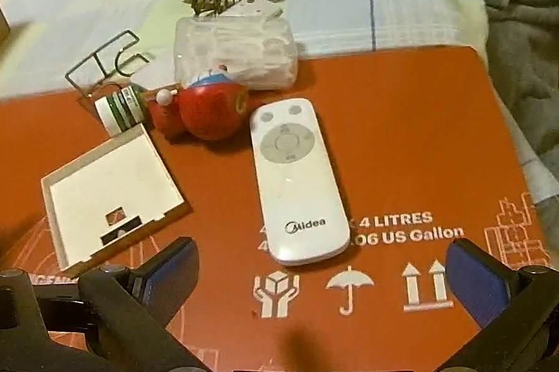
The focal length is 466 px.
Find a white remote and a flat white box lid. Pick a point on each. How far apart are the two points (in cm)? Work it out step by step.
White remote: pixel (296, 180), depth ≈ 25.0 cm
Flat white box lid: pixel (114, 198), depth ≈ 27.3 cm
Difference across the image ≈ 12.0 cm
Depth difference = 27.3 − 25.0 = 2.3 cm
Distance = √(difference across the image² + depth difference²) = √(12.0² + 2.3²) = 12.2 cm
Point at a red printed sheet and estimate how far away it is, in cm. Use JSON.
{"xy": [387, 102], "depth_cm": 30.6}
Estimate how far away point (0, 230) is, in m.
0.265
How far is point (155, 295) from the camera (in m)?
0.095
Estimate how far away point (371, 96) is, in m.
0.314
